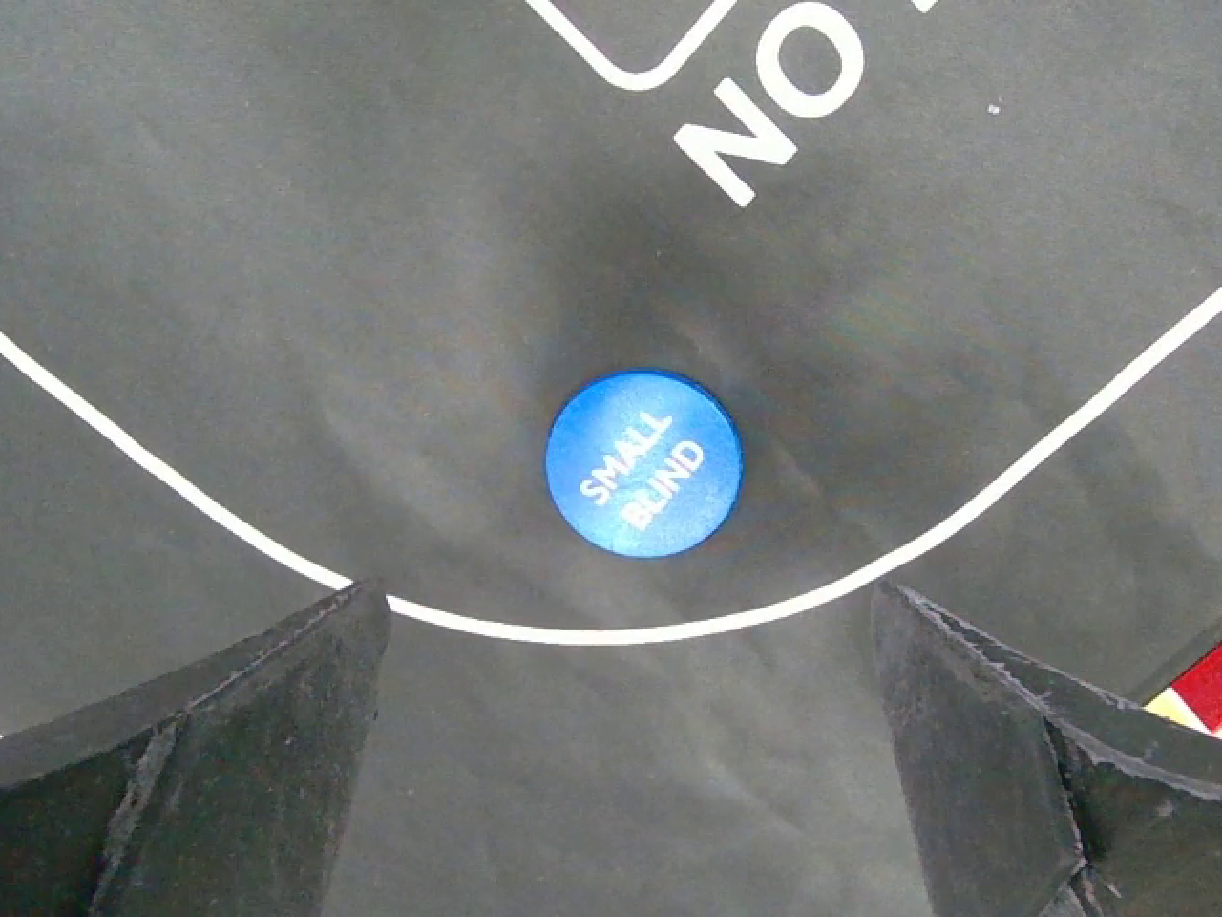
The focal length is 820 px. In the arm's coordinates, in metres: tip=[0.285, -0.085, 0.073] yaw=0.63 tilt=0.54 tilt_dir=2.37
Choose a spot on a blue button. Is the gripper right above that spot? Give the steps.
Blue button: at (646, 459)
Spot straight below the gripper: (663, 487)
Gap right in the image: about -0.003 m
Gap up in the image: about 0.007 m
Image right, in the arm's axes = (cos(yaw), sin(yaw)) = (cos(0.63), sin(0.63)) = (0.808, 0.589)
Image up, in the arm's axes = (-sin(yaw), cos(yaw)) = (-0.589, 0.808)
Move = gap right * image right + gap up * image up = -0.003 * (0.808, 0.589) + 0.007 * (-0.589, 0.808) = (-0.007, 0.004) m
Goal = tip + move = (0.285, -0.085) + (-0.007, 0.004) = (0.278, -0.081) m
Length of the move = sqrt((-0.007)^2 + 0.004^2) = 0.008 m
Lined up (within 0.02 m)? 0.008 < 0.02, so yes
